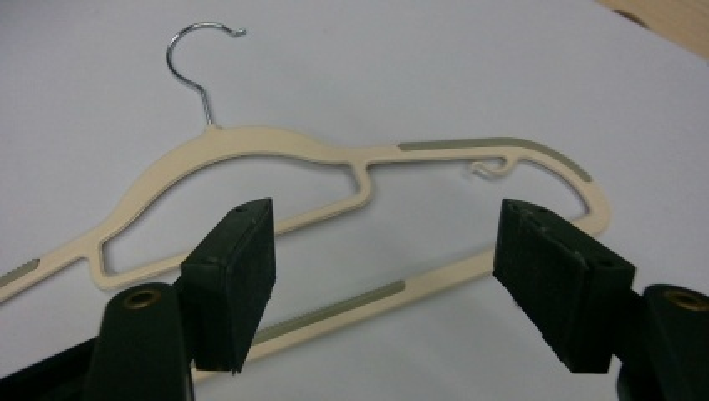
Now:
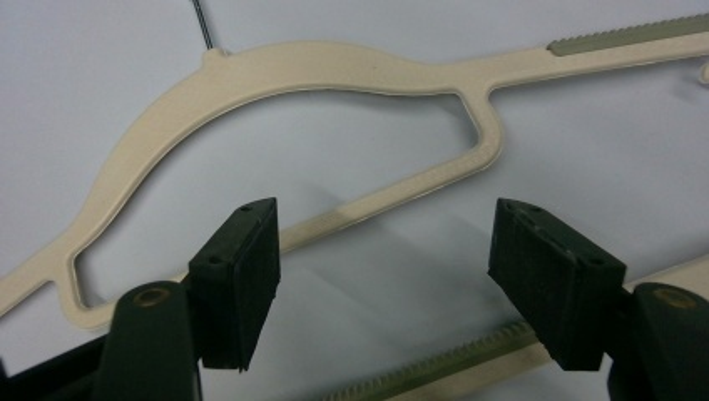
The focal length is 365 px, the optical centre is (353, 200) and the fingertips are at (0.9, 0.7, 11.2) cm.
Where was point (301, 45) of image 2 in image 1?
[266, 129]
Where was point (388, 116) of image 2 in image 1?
[312, 174]
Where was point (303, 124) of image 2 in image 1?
[262, 174]
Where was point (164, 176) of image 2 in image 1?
[171, 197]
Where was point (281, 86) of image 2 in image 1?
[252, 150]
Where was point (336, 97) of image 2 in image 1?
[283, 161]
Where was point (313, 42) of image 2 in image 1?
[273, 128]
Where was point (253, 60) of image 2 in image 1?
[236, 134]
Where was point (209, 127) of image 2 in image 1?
[204, 170]
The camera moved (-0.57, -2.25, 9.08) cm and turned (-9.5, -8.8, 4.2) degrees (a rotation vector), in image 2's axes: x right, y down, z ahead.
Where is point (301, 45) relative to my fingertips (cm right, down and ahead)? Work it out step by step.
Match in image 1: (266, 129)
Lens distortion: small
With the camera's turn undone = (266, 129) rotated by (9.5, 8.8, -4.2) degrees = (314, 71)
Shift in y = 71 - 45 = 26 px
Pixels from centre = 71 - 200 = -129 px
Depth = (focal length × move down - pixels from centre × move ahead) / shift = (365 × (-2.25) - (-129) × 9.08) / 26 = (-821.25 - (-1171.32)) / 26 = 350.07 / 26 = 13.5 cm
Right of the camera = (x - centre x) × depth / focal length = (301 - 353) × 13.5 / 365 = -1.9 cm
Down from the camera = (y - centre y) × depth / focal length = (45 - 200) × 13.5 / 365 = -5.7 cm
From the fingertips = (right, down, depth) - fingertips = (-1.9, -5.7, 13.5) - (0.9, 0.7, 11.2) = (-2.8, -6.4, 2.3) cm
Would closing now pinch that exact spot? no
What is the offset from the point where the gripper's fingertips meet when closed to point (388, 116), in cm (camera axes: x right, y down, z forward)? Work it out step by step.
Match in image 1: (312, 174)
Lens distortion: small
With the camera's turn undone = (312, 174) rotated by (9.5, 8.8, -4.2) degrees = (364, 113)
Shift in x = 364 - 388 = -24 px
Pixels from centre = 364 - 353 = 11 px
Depth = (focal length × move right - pixels from centre × move ahead) / shift = (365 × (-0.57) - 11 × 9.08) / (-24) = (-208.05 - 99.88) / (-24) = -307.93 / (-24) = 12.8 cm
Right of the camera = (x - centre x) × depth / focal length = (388 - 353) × 12.8 / 365 = 1.2 cm
Down from the camera = (y - centre y) × depth / focal length = (116 - 200) × 12.8 / 365 = -2.9 cm
From the fingertips = (right, down, depth) - fingertips = (1.2, -2.9, 12.8) - (0.9, 0.7, 11.2) = (0.3, -3.6, 1.6) cm
Would closing now pinch that exact spot? no
